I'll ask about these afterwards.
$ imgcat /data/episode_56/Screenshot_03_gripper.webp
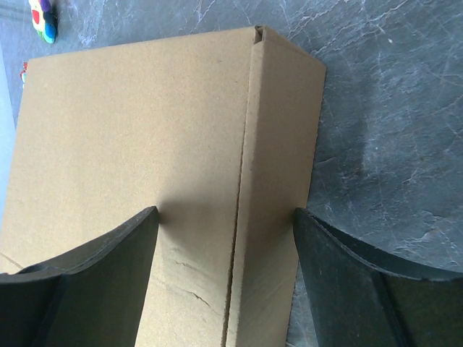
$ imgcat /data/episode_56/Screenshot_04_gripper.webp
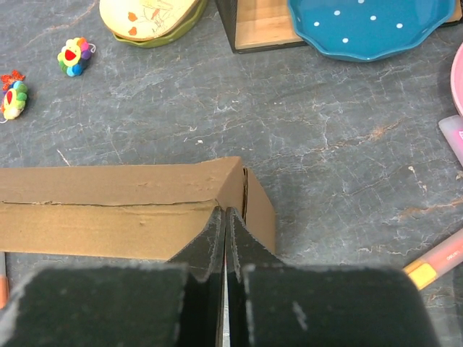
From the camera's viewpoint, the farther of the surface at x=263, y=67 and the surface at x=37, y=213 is the surface at x=263, y=67.
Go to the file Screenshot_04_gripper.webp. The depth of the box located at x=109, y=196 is 7.3in.
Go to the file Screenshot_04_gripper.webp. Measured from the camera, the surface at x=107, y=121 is 17.9in away.
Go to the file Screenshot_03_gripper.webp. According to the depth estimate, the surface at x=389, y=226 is 5.3in from the camera.
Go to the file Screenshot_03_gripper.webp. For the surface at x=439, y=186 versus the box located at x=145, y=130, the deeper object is the box located at x=145, y=130.
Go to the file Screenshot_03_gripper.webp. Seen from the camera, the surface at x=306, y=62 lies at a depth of 5.1in.
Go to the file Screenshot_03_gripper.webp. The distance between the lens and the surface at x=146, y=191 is 6.0in.
